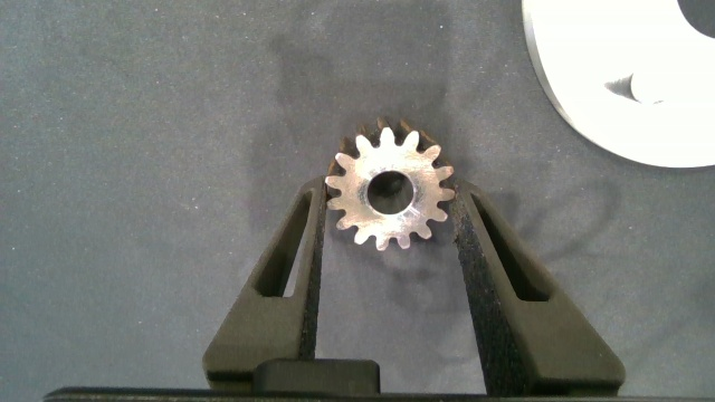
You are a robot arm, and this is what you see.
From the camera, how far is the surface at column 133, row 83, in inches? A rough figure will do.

5

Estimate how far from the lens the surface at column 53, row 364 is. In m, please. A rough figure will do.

0.17

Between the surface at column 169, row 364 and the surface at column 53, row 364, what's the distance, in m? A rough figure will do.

0.05

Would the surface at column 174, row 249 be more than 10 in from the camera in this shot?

no

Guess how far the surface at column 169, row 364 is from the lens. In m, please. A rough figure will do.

0.17

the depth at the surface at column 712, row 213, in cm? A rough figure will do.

15

